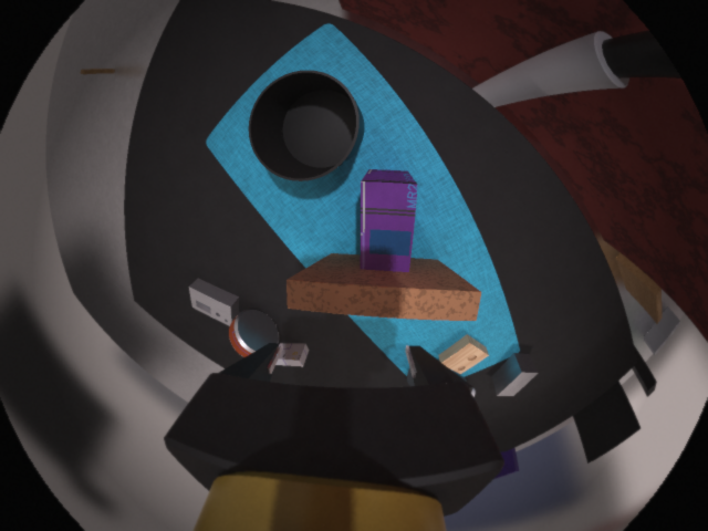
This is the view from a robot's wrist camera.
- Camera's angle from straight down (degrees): 31
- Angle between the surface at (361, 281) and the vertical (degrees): 17
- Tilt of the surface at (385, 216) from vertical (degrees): 90
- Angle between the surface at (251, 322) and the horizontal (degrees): 90
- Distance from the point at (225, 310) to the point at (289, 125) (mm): 313
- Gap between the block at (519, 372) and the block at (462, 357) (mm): 77
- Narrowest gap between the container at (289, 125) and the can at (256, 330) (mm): 246
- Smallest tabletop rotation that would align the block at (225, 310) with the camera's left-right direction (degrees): 18
